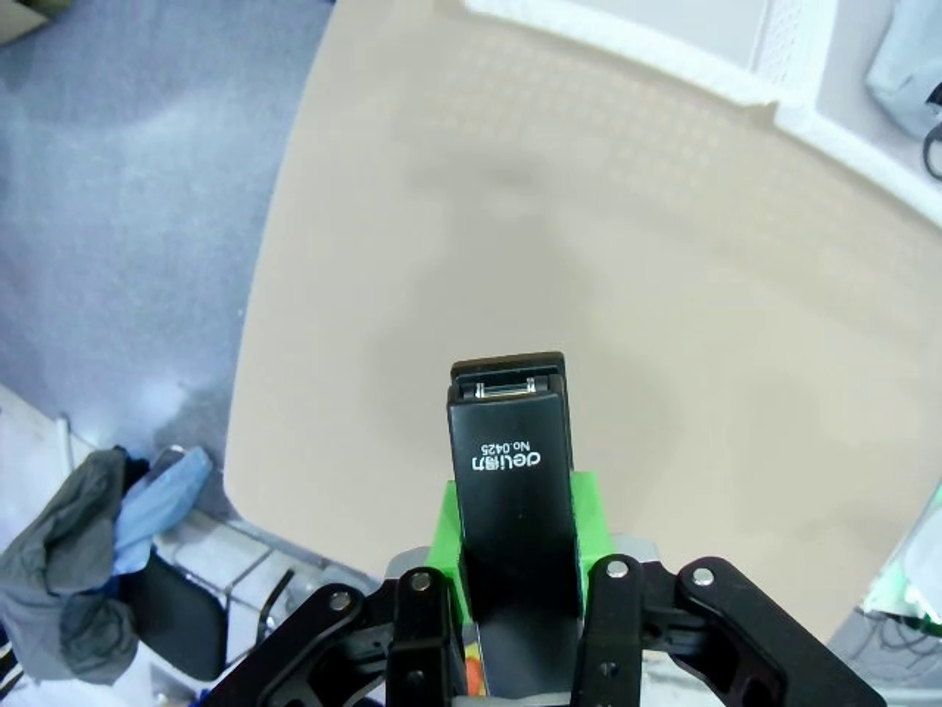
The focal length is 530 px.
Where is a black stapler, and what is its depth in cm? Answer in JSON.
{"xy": [511, 472], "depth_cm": 12.2}
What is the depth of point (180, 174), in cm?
130.2
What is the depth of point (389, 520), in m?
0.411
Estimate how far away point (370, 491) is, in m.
0.405
